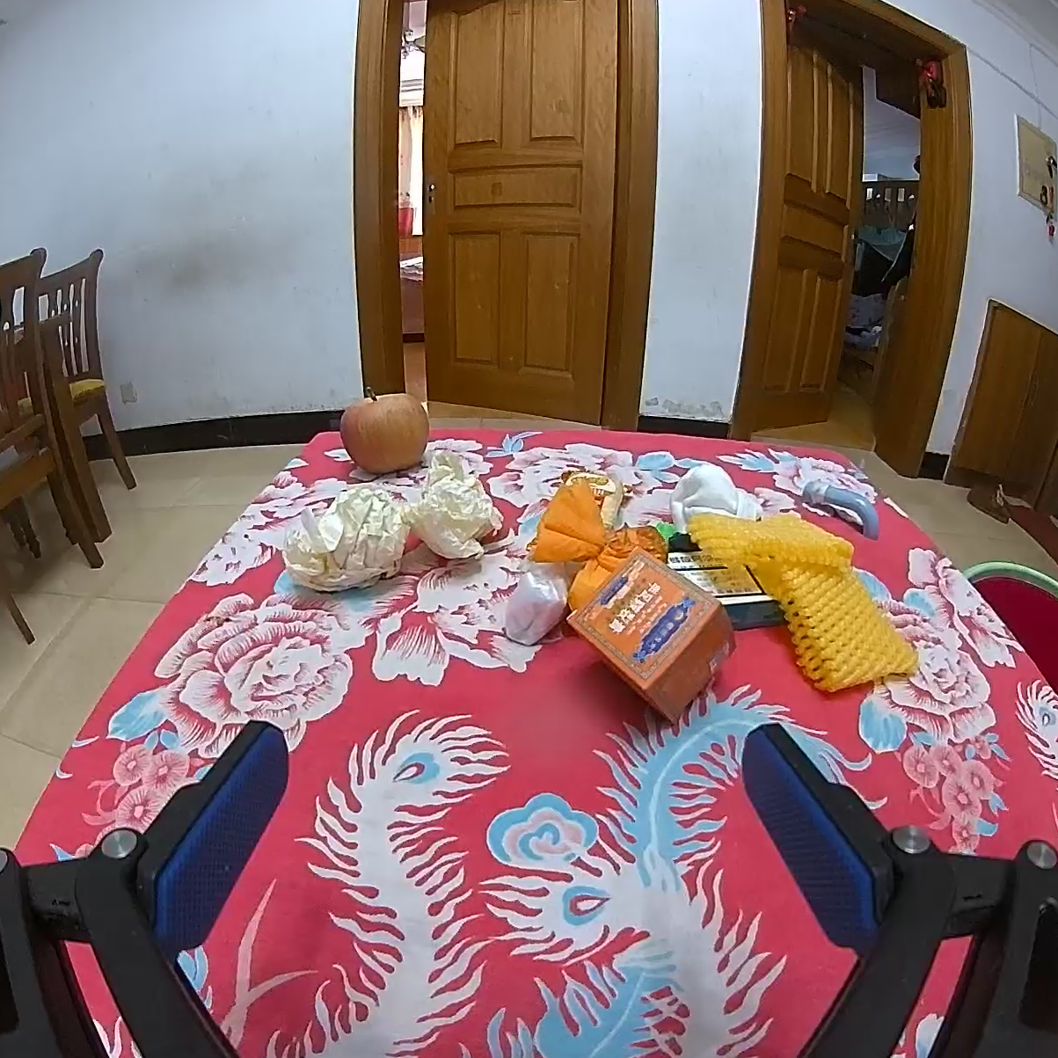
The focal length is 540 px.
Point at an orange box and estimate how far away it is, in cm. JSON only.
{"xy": [650, 621], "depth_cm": 20.0}
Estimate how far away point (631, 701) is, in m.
0.23
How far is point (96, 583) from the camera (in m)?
1.20
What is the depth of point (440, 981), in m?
0.13
